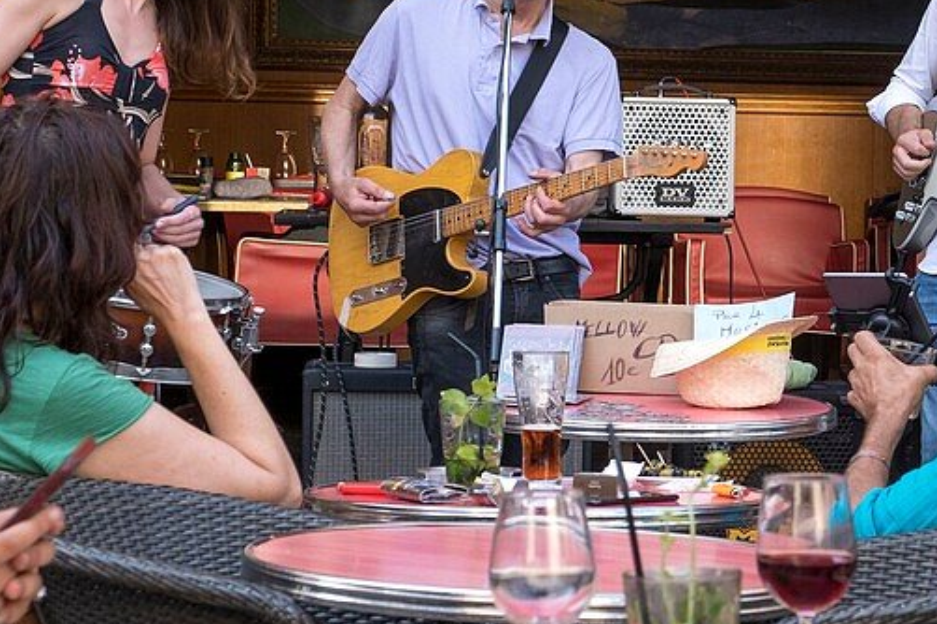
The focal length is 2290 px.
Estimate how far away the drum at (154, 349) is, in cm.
543.4
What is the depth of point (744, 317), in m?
4.441
